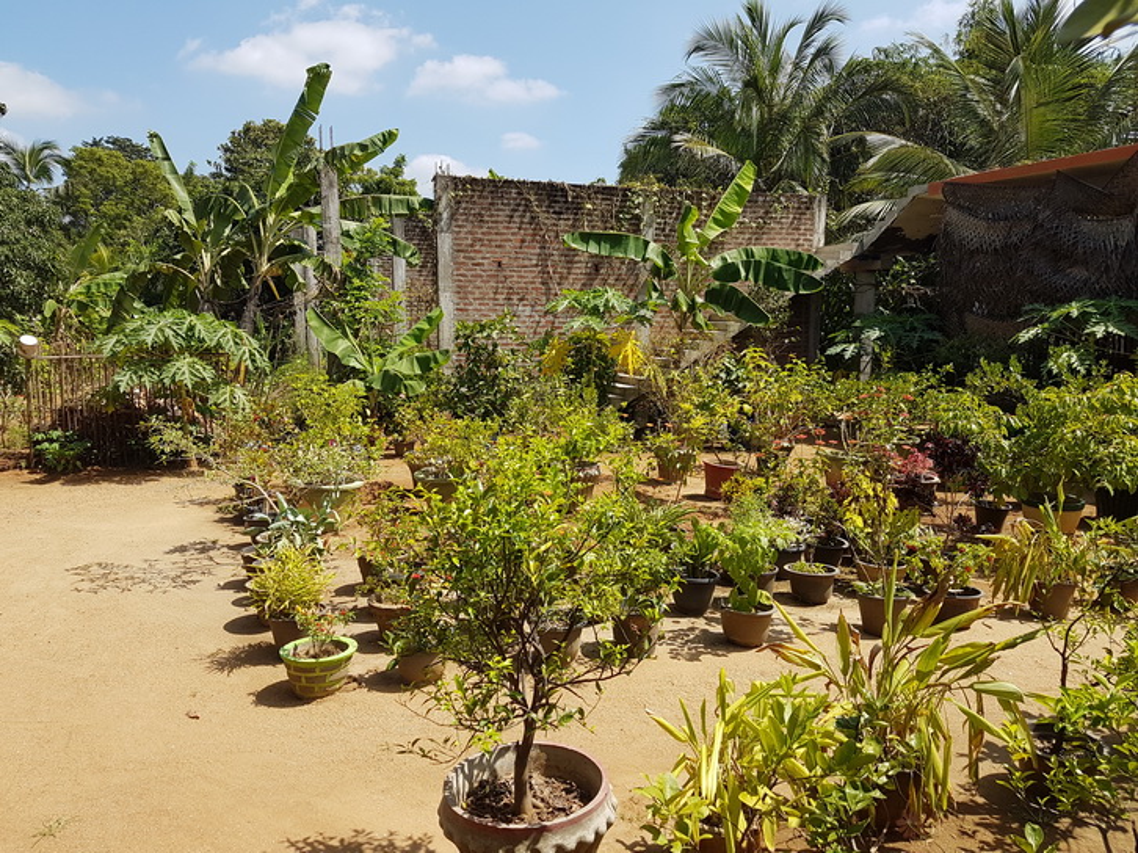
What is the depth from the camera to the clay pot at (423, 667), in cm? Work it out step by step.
Edge pixels: (396, 667), (445, 667)
Real span across the view: about 27.7 cm
Apparent span = 445 - 396 = 49 px
Focal length: about 800 px
Distance = focal length * real span / apparent span = 800 * 27.7 / 49 = 452.2 cm
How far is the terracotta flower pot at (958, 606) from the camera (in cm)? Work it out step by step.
Edge pixels: (938, 613), (982, 596)
Real span across the view: about 31.5 cm
Apparent span = sqrt((982 - 938)^2 + (613 - 596)^2) = 47 px
Distance = focal length * real span / apparent span = 800 * 31.5 / 47 = 536.2 cm
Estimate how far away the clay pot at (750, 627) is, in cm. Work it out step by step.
Edge pixels: (720, 618), (772, 618)
Real span across the view: about 33.1 cm
Apparent span = 772 - 720 = 52 px
Distance = focal length * real span / apparent span = 800 * 33.1 / 52 = 509.2 cm
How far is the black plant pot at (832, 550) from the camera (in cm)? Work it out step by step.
Edge pixels: (813, 552), (848, 551)
Real span across the view: about 28.7 cm
Apparent span = sqrt((848 - 813)^2 + (552 - 551)^2) = 35 px
Distance = focal length * real span / apparent span = 800 * 28.7 / 35 = 656.0 cm
